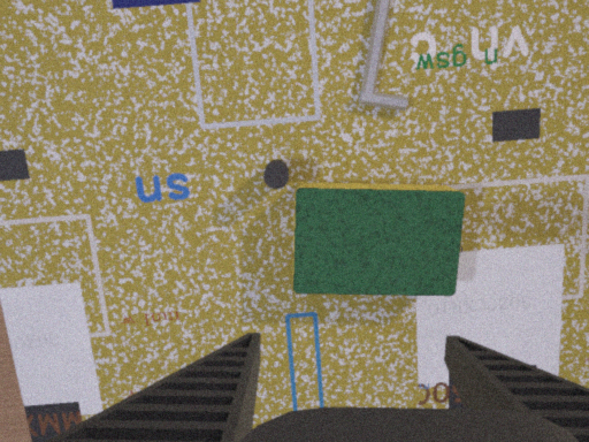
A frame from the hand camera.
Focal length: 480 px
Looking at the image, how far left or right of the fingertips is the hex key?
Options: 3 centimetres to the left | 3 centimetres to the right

3 centimetres to the right

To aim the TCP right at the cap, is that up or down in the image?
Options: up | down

up

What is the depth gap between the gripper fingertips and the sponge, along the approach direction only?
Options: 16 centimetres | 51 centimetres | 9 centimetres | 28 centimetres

16 centimetres

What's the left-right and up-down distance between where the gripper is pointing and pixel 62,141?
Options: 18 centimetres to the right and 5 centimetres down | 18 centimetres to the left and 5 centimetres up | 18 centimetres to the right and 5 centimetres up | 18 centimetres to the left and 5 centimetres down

18 centimetres to the left and 5 centimetres up

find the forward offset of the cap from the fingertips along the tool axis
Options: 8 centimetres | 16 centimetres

16 centimetres

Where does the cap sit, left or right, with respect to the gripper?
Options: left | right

left

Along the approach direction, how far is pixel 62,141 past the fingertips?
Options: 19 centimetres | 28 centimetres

19 centimetres

